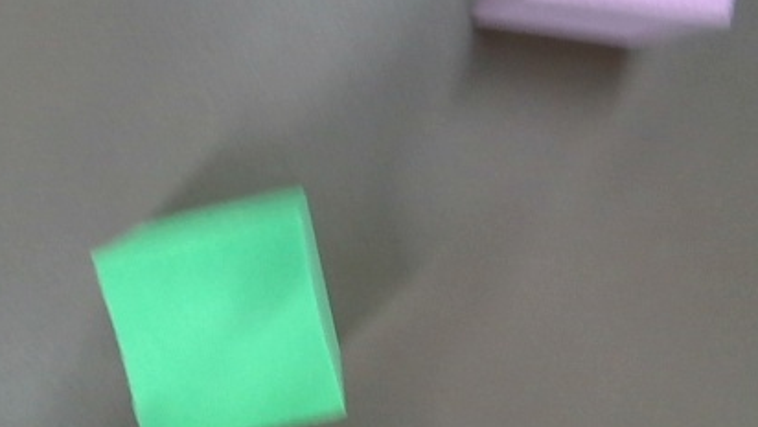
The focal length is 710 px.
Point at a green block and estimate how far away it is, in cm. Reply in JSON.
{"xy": [214, 295], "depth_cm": 20.3}
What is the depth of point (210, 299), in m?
0.203
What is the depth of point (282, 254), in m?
0.202
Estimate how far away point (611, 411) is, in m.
0.275
